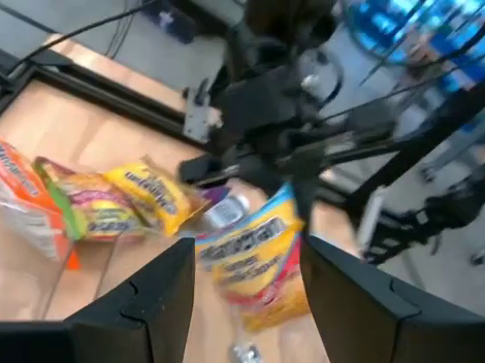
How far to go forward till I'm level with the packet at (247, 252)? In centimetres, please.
12.7 cm
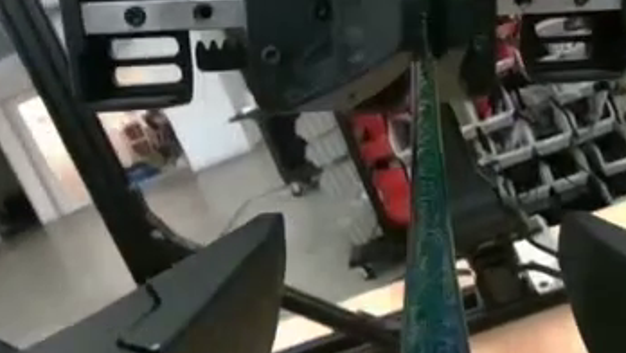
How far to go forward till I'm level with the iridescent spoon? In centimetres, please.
0.5 cm
